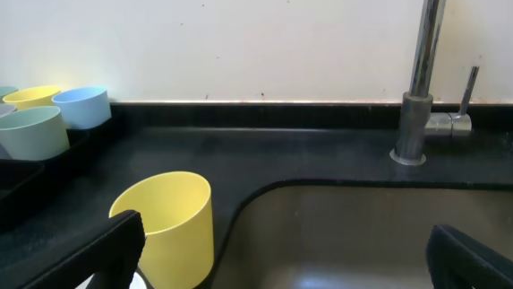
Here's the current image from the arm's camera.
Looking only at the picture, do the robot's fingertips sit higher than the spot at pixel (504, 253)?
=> Yes.
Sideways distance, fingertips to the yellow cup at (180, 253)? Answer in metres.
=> Around 0.077 metres to the left.
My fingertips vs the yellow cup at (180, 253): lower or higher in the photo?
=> In the photo, the fingertips appear higher than the yellow cup at (180, 253).
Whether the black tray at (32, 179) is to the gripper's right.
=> No.
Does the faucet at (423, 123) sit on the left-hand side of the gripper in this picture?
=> No.
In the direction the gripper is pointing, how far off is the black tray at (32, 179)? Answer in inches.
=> The black tray at (32, 179): 5.7 inches.
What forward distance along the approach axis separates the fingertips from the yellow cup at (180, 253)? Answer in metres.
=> Approx. 0.049 metres.
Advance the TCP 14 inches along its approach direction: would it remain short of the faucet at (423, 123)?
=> No.
